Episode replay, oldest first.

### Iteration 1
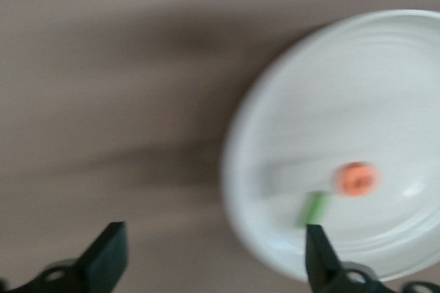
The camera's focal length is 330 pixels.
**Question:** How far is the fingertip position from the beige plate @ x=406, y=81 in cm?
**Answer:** around 15.3 centimetres

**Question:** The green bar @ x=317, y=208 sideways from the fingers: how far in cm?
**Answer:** 6.9 centimetres right


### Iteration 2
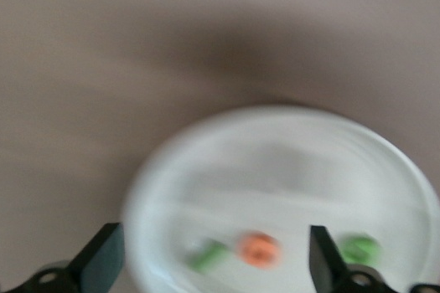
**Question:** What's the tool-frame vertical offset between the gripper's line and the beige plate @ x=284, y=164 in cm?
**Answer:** 2.2 centimetres up

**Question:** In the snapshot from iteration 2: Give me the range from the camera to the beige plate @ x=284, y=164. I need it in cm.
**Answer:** around 21.0 centimetres

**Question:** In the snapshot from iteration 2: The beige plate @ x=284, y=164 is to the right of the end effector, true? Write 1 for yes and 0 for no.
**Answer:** 1

